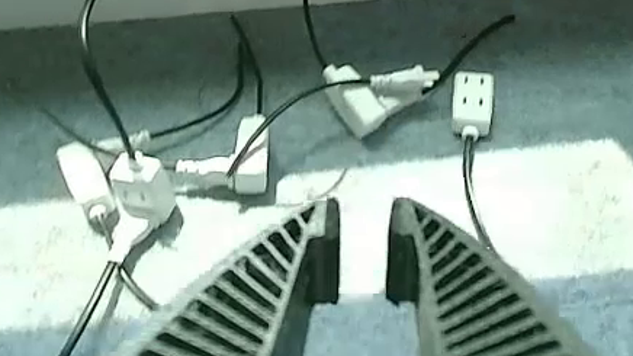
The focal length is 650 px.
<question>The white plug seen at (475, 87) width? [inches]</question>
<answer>roughly 1.2 inches</answer>
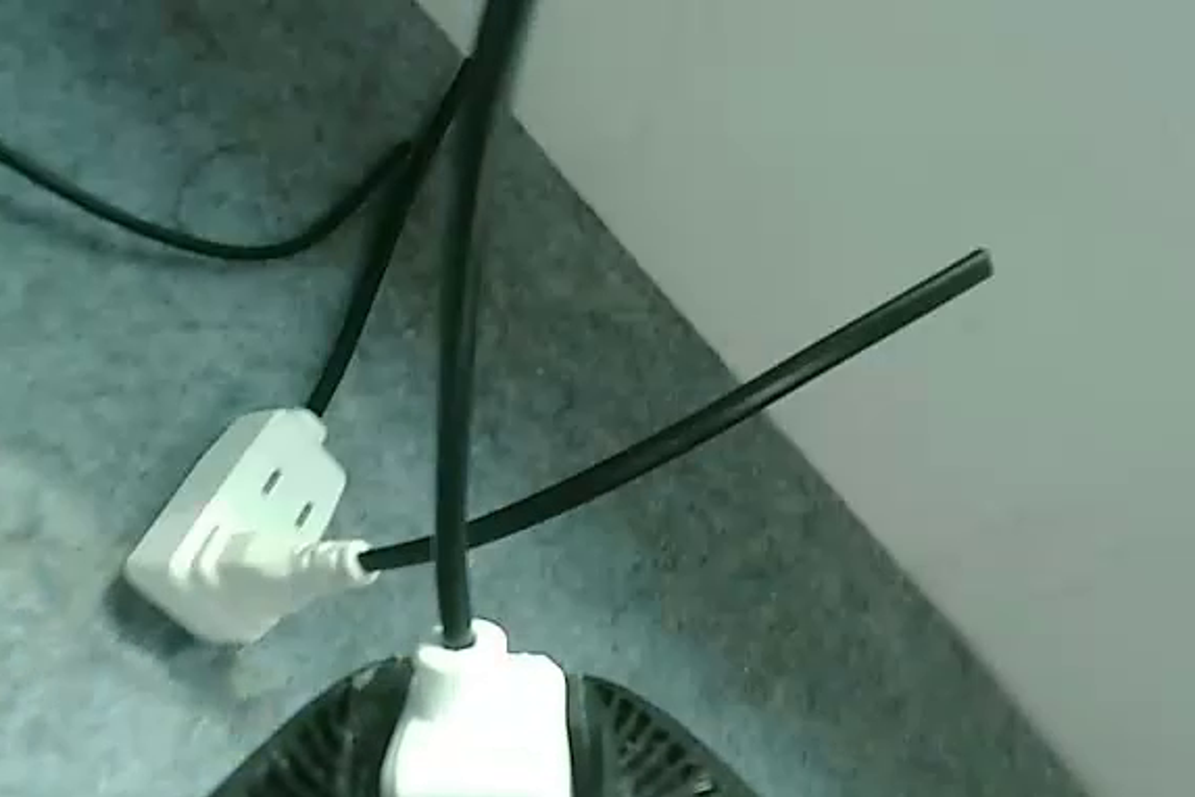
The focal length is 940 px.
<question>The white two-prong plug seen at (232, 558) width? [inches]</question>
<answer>roughly 2.3 inches</answer>
